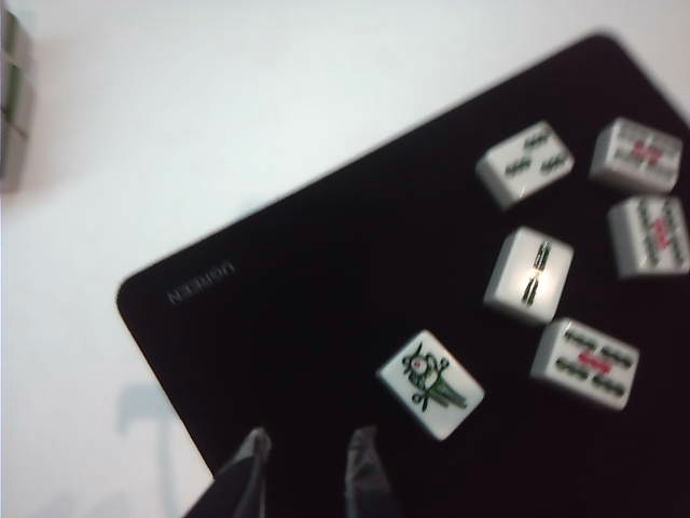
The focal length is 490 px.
Operator: Give the depth of pixel (519, 344) relative to the camera.
a: 0.953m
b: 1.803m
c: 0.267m
d: 0.504m
Robot: c
Operator: Give the depth of pixel (581, 448) relative to the camera.
a: 0.450m
b: 0.255m
Robot: b
Operator: Give the depth of pixel (377, 350) relative to the camera.
a: 0.056m
b: 0.257m
c: 0.026m
d: 0.120m
Robot: b
